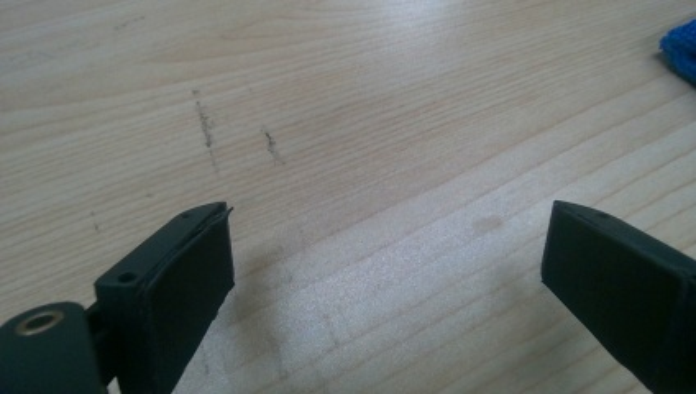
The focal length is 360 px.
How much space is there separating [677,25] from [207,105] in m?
0.198

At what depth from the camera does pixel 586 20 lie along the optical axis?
0.502ft

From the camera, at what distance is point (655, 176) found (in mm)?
119

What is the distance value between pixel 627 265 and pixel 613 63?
0.114 m

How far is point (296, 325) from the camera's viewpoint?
0.334 feet

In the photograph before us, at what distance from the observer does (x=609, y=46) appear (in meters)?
0.146

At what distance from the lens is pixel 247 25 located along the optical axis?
158 mm

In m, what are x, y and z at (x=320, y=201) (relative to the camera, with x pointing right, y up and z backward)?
(-0.009, -0.001, -0.119)

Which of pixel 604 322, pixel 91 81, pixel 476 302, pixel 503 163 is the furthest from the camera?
pixel 91 81

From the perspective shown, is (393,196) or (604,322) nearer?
(604,322)

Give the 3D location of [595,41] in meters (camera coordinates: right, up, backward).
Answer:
(0.103, 0.065, -0.147)

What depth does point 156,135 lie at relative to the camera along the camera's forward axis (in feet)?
0.435

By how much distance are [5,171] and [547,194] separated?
19.0 cm

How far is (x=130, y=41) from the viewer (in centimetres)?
15.5

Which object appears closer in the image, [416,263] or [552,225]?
[552,225]

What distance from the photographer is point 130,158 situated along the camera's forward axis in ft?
0.422

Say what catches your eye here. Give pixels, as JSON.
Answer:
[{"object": "cloth", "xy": [682, 50]}]

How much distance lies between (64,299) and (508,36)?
0.616 feet
